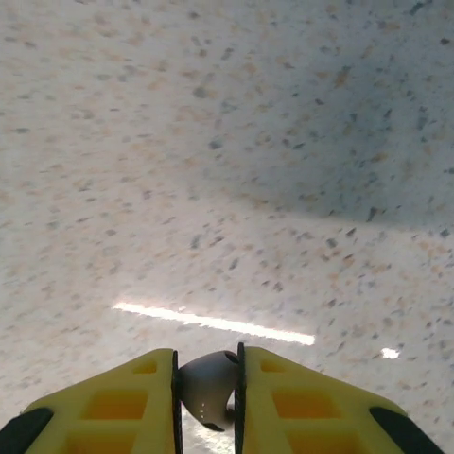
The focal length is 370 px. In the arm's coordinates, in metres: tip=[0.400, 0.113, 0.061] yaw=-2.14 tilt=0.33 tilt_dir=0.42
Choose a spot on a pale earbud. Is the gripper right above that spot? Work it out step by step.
Pale earbud: at (206, 378)
Going straight down, the gripper lands at: (208, 368)
Error right in the image ≈ 0.003 m
Error up in the image ≈ 0.006 m, ignoring height (the point only appears below the landing spot because of the viewpoint)
Image right, in the arm's axes = (cos(yaw), sin(yaw)) = (cos(-2.14), sin(-2.14)) = (-0.539, -0.842)
Image up, in the arm's axes = (-sin(yaw), cos(yaw)) = (0.842, -0.539)
Move = error right × image right + error up × image up = 0.003 × (-0.539, -0.842) + 0.006 × (0.842, -0.539) = (0.003, -0.006) m
Target = tip + move = (0.400, 0.113) + (0.003, -0.006) = (0.403, 0.107) m
Distance to move = √(0.003² + (-0.006)²) = 0.007 m
Lined up (within 0.02 m)? 0.007 < 0.02, so yes
